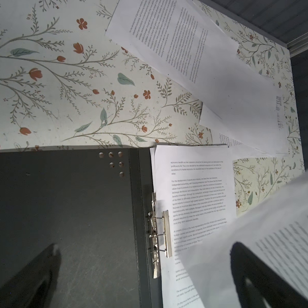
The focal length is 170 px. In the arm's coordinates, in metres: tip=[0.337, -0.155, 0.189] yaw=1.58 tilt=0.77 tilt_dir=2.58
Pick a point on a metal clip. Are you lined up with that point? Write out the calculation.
Metal clip: pixel (161, 234)
Going straight down, the gripper lands at: (87, 211)
Gap right in the image ≈ 0.113 m
Gap up in the image ≈ -0.040 m
Image right, in the arm's axes = (cos(yaw), sin(yaw)) = (cos(1.58), sin(1.58)) = (-0.009, 1.000)
Image up, in the arm's axes = (-sin(yaw), cos(yaw)) = (-1.000, -0.009)
Move = gap right × image right + gap up × image up = 0.113 × (-0.009, 1.000) + (-0.040) × (-1.000, -0.009) = (0.039, 0.113) m
Target = tip + move = (0.337, -0.155) + (0.039, 0.113) = (0.376, -0.042) m
Length of the move = √(0.039² + 0.113²) = 0.120 m
Lined up (within 0.02 m)? 0.120 ≥ 0.02, so no
